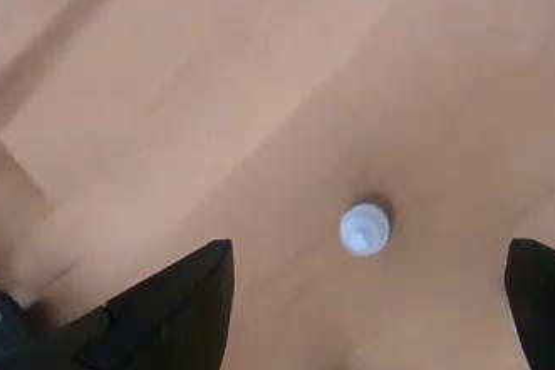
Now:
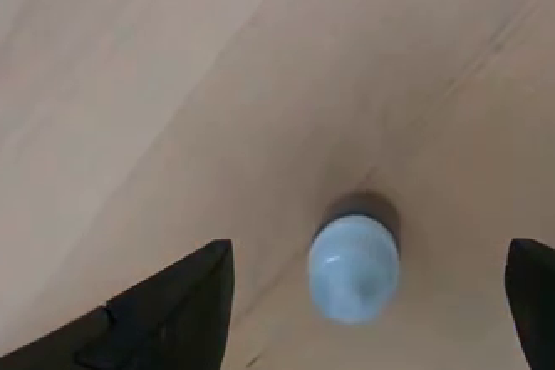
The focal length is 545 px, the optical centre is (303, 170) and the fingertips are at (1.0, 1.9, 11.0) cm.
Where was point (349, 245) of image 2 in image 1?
[363, 222]
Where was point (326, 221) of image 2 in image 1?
[351, 206]
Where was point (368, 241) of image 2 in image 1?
[374, 220]
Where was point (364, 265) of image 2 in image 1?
[369, 229]
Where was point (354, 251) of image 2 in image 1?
[366, 226]
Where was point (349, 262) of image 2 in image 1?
[361, 227]
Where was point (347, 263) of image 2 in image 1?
[360, 227]
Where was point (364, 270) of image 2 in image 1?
[369, 232]
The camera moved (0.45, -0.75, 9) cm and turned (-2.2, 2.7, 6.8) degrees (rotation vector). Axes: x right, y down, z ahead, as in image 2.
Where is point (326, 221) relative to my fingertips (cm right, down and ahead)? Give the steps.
In image 1: (351, 206)
Lens distortion: small
Without the rotation = (351, 206) rotated by (2.2, -2.7, -6.8) degrees = (328, 181)
Parallax in y = 181 - 221 = -40 px
Pixels from centre = 181 - 170 = 11 px
Depth = (focal length · move down - pixels from centre · move ahead) / parallax = (545 · (-0.75) - 11 · 9) / (-40) = (-408.75 - 99) / (-40) = -507.75 / (-40) = 12.7 cm
Right of the camera = (x - centre x) · depth / focal length = (326 - 303) · 12.7 / 545 = 0.5 cm
Down from the camera = (y - centre y) · depth / focal length = (221 - 170) · 12.7 / 545 = 1.2 cm
From the fingertips = (right, down, depth) - fingertips = (0.5, 1.2, 12.7) - (1.0, 1.9, 11.0) = (-0.5, -0.7, 1.7) cm
Between the fingers? no
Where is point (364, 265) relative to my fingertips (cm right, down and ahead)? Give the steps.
In image 1: (369, 229)
Lens distortion: small
Without the rotation = (369, 229) rotated by (2.2, -2.7, -6.8) degrees = (348, 201)
Parallax in y = 201 - 265 = -64 px
Pixels from centre = 201 - 170 = 31 px
Depth = (focal length · move down - pixels from centre · move ahead) / parallax = (545 · (-0.75) - 31 · 9) / (-64) = (-408.75 - 279) / (-64) = -687.75 / (-64) = 10.7 cm
Right of the camera = (x - centre x) · depth / focal length = (364 - 303) · 10.7 / 545 = 1.2 cm
Down from the camera = (y - centre y) · depth / focal length = (265 - 170) · 10.7 / 545 = 1.9 cm
From the fingertips = (right, down, depth) - fingertips = (1.2, 1.9, 10.7) - (1.0, 1.9, 11.0) = (0.2, 0.0, -0.3) cm
Between the fingers? yes
